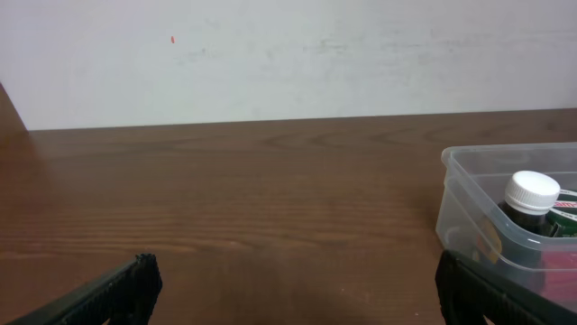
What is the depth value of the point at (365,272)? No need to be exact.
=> 29 cm
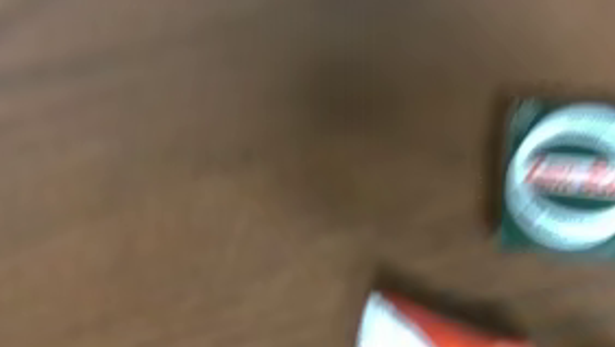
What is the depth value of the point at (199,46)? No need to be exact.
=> 39 cm
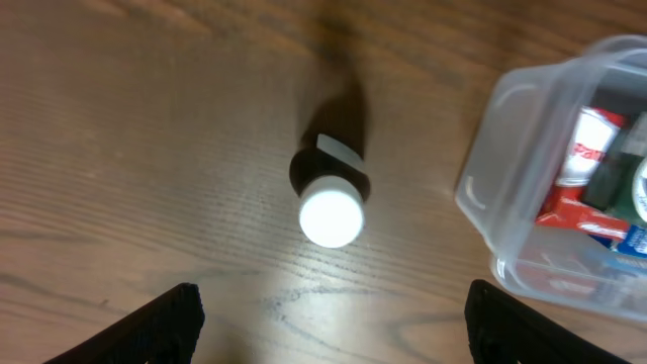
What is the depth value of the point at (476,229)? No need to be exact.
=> 27 cm
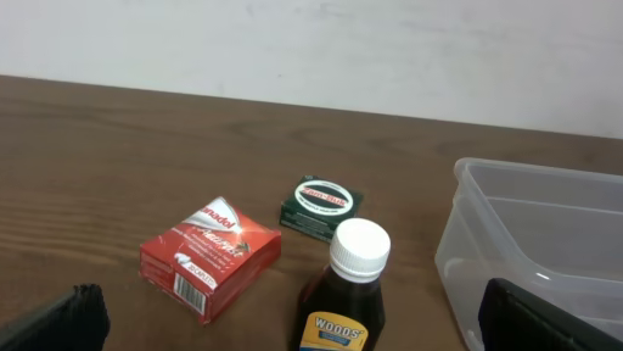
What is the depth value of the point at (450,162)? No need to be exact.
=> 54 cm
